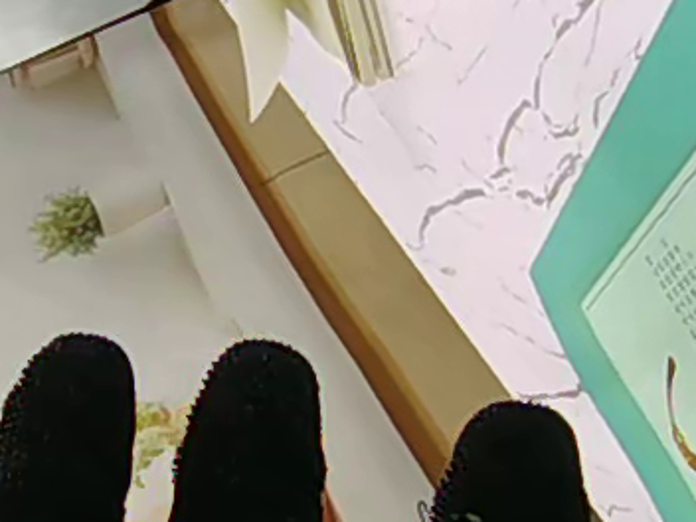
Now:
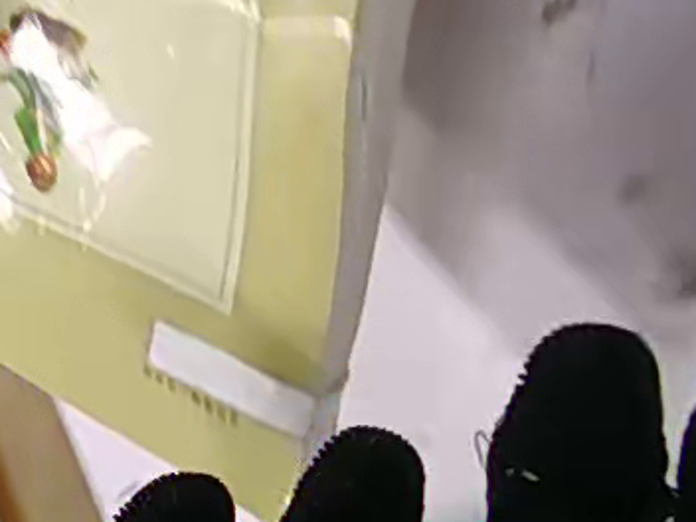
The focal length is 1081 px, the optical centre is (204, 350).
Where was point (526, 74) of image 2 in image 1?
out of view
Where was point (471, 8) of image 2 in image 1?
out of view
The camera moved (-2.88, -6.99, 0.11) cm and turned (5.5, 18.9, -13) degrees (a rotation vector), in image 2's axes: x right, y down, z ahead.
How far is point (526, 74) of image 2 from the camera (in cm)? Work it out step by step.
Same point in image 1: out of view, so can't triangulate
Depth by eye ≈ 19.7 cm
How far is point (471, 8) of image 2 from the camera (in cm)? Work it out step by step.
Same point in image 1: out of view, so can't triangulate
Depth by eye ≈ 20.8 cm
